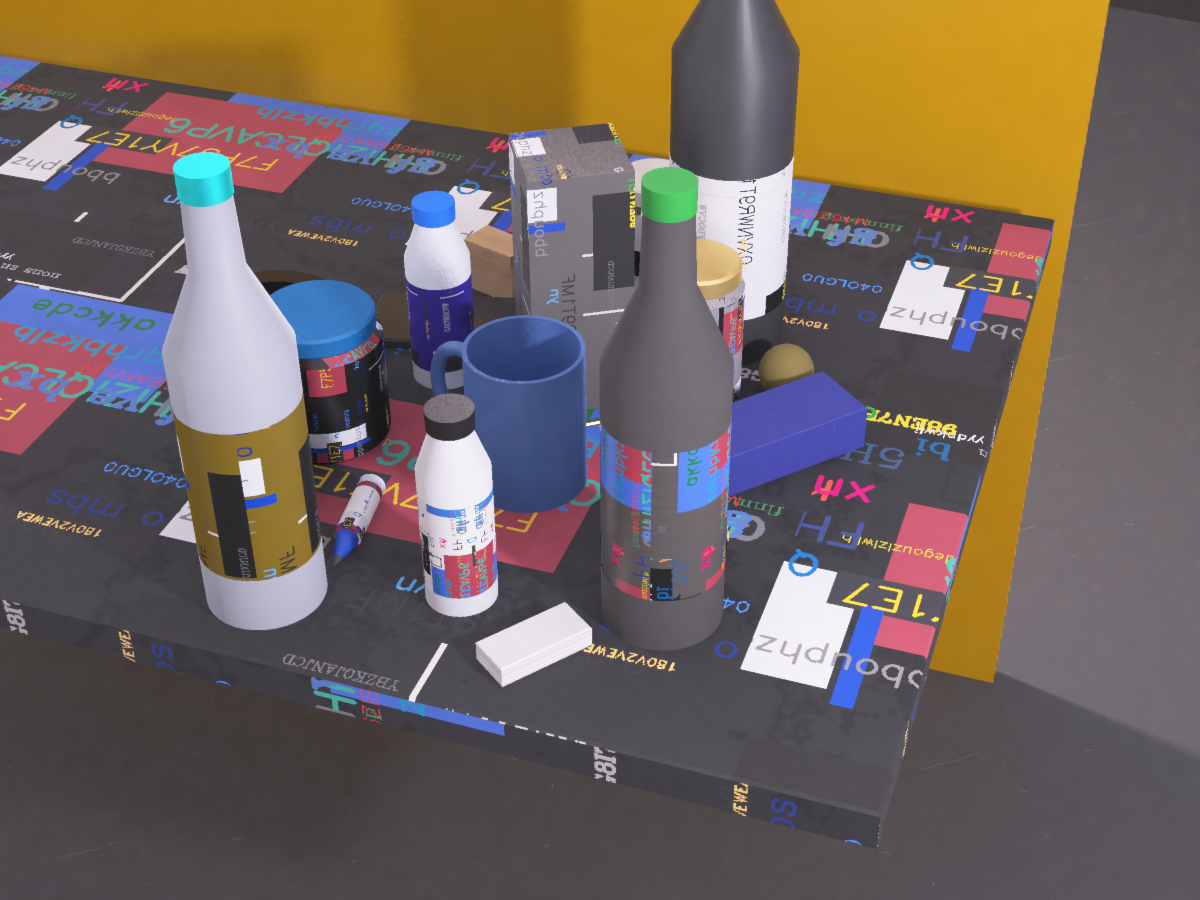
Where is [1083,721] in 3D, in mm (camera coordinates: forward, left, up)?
(1884, -503, -282)

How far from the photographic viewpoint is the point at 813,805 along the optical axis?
3.311 ft

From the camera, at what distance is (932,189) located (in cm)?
162.1

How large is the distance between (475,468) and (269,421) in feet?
0.406

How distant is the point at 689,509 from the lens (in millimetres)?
1039

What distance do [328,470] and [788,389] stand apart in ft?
1.063

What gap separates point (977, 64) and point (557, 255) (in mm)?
512

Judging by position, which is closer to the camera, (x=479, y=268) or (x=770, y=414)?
(x=770, y=414)

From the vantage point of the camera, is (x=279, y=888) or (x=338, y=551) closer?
(x=338, y=551)

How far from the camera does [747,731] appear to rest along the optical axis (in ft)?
3.436

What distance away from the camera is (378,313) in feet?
4.575

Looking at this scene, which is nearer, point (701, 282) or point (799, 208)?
point (701, 282)

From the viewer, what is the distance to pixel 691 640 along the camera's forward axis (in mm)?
1103

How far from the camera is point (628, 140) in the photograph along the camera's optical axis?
1.696 meters

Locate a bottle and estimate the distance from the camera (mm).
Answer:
(456, 510), 1077 mm

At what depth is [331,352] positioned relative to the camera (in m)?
1.199

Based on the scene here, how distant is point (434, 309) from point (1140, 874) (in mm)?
918

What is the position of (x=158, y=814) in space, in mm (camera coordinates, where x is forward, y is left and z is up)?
(1791, 437, -361)
